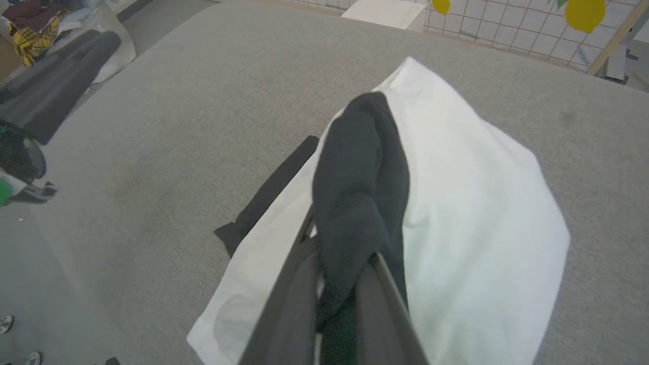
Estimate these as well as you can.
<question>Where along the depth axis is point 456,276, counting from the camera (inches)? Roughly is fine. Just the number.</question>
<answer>6</answer>
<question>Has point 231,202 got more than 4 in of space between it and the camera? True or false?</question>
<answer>true</answer>
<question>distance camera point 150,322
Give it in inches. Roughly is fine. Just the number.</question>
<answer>8</answer>
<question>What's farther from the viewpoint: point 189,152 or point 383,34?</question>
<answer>point 383,34</answer>
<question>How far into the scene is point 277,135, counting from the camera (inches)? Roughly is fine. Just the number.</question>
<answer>10</answer>
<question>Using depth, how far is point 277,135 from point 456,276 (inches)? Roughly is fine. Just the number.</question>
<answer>8</answer>
